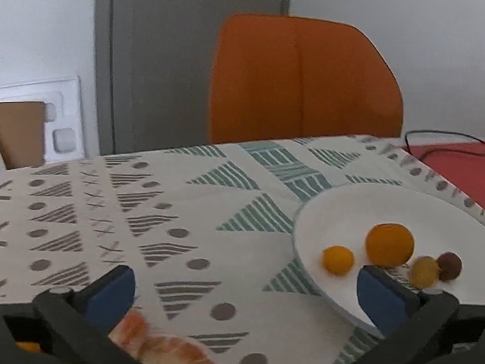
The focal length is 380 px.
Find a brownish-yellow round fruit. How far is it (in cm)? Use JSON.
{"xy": [391, 243], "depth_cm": 29.7}
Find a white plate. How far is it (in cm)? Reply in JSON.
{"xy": [340, 216], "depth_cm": 34.5}
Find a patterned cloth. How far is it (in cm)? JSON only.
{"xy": [201, 220], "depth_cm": 35.4}
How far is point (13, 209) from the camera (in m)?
0.334
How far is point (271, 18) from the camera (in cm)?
76.9
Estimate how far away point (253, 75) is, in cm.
71.7
